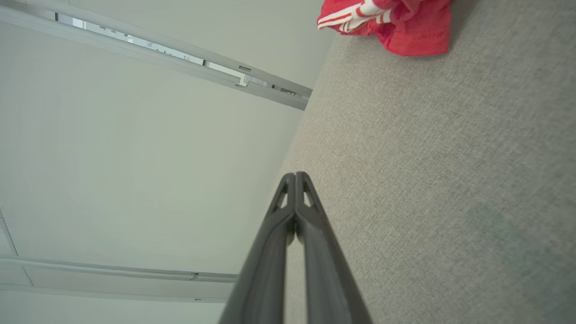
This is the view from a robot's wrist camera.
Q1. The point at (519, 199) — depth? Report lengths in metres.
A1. The point at (519, 199) sits about 0.109 m away.

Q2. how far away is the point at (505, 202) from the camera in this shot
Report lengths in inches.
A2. It's 4.5 in away.

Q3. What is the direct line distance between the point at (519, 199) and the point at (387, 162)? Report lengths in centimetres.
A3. It comes to 9.0 cm.

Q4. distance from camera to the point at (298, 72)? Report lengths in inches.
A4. Roughly 27.7 in.

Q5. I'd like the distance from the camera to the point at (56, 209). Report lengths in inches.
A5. The point at (56, 209) sits about 32.0 in away.

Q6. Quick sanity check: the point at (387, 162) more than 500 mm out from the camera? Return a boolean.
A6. False

